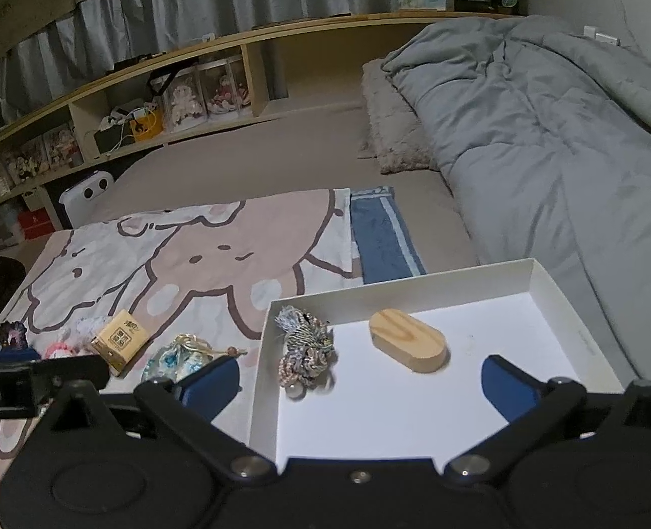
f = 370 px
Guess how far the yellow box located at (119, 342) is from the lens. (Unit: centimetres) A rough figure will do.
From the lens, the yellow box located at (119, 342) is about 42cm away.
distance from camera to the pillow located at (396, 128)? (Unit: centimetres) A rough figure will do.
The pillow located at (396, 128) sits 78cm from the camera.
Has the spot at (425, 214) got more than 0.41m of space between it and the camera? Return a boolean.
True
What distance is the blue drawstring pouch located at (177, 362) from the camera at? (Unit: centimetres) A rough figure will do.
The estimated depth of the blue drawstring pouch located at (177, 362) from the camera is 40cm.
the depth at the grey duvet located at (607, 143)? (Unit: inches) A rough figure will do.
The grey duvet located at (607, 143) has a depth from the camera of 16in.
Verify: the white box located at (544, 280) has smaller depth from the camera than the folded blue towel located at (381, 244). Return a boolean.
True
